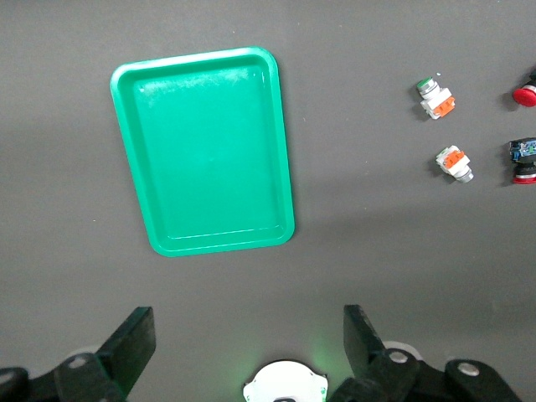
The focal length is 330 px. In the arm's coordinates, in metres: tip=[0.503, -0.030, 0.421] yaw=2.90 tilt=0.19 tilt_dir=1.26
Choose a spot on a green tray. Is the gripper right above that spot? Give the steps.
Green tray: pixel (204, 152)
Where the gripper would land: (267, 172)
Gap right in the picture ≈ -0.108 m
Gap up in the picture ≈ 0.039 m
Picture right, in the arm's axes = (cos(yaw), sin(yaw)) = (cos(2.90), sin(2.90)) = (-0.971, 0.239)
Picture up, in the arm's axes = (-sin(yaw), cos(yaw)) = (-0.239, -0.971)
Move = gap right * picture right + gap up * picture up = -0.108 * (-0.971, 0.239) + 0.039 * (-0.239, -0.971) = (0.096, -0.064) m
Goal = tip + move = (0.503, -0.030) + (0.096, -0.064) = (0.599, -0.094) m
Length of the move = sqrt(0.096^2 + (-0.064)^2) = 0.115 m
Lined up (within 0.02 m)? 0.115 >= 0.02, so no
